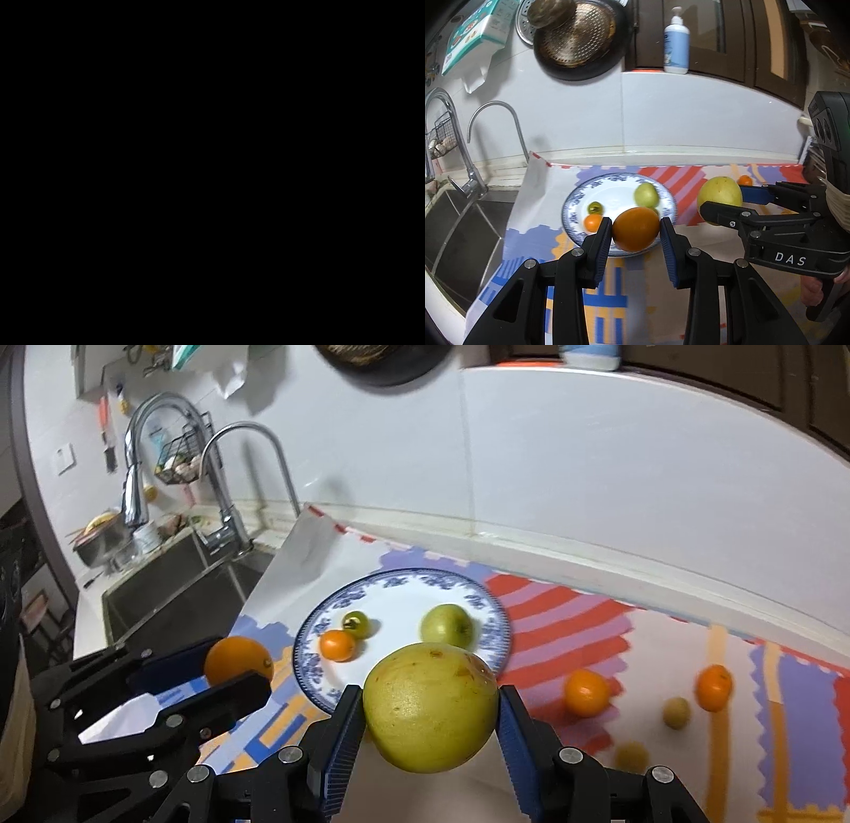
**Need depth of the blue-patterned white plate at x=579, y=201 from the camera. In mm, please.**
314 mm

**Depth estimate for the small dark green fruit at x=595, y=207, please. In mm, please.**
279 mm

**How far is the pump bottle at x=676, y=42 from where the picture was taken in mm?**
261 mm

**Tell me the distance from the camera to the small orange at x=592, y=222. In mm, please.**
250 mm

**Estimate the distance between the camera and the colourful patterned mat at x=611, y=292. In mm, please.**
179 mm

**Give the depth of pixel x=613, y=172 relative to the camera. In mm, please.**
397 mm

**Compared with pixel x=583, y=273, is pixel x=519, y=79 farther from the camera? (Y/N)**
Y

